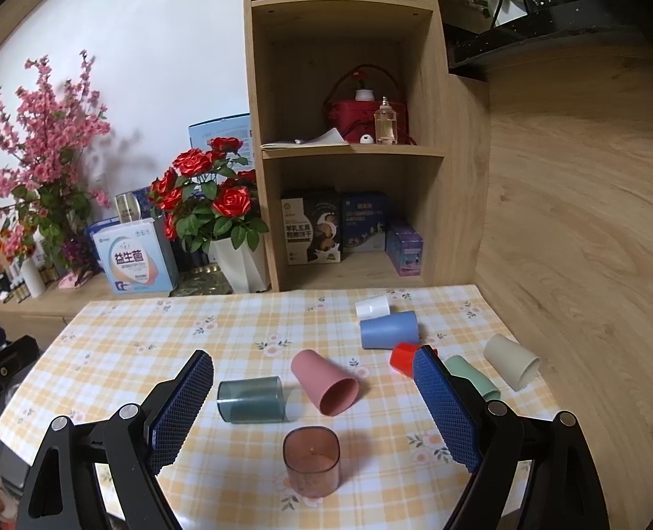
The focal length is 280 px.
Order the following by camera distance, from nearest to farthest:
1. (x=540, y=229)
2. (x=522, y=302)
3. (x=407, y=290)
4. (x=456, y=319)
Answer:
(x=540, y=229), (x=522, y=302), (x=456, y=319), (x=407, y=290)

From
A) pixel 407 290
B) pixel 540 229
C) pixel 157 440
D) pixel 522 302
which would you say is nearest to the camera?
pixel 157 440

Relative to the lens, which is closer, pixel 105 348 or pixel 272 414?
pixel 272 414

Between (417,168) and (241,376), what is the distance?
0.709 meters

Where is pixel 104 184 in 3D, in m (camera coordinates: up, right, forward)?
(0.371, -0.948, 0.883)

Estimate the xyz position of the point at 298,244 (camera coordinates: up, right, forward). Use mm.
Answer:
(64, -89, 876)

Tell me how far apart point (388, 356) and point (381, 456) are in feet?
0.675

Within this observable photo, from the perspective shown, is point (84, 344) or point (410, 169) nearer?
point (84, 344)

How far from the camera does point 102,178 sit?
34.28 inches

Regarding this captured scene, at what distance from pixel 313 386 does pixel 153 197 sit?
650 millimetres

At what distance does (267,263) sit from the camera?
73.3 cm

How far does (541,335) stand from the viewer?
0.413 meters

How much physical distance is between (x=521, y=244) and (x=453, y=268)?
226 mm

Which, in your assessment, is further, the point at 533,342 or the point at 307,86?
the point at 307,86

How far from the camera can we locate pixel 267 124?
61.5 centimetres

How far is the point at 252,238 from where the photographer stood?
1.931 ft

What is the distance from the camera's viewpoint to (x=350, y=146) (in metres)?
0.550

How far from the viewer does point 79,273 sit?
87.9 centimetres

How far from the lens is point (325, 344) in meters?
0.529

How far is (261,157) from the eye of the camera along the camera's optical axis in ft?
1.813

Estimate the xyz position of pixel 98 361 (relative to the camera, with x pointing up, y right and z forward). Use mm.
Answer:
(-217, -524, 451)

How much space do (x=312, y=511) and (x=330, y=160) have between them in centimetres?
93.0

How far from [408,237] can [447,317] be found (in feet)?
0.929
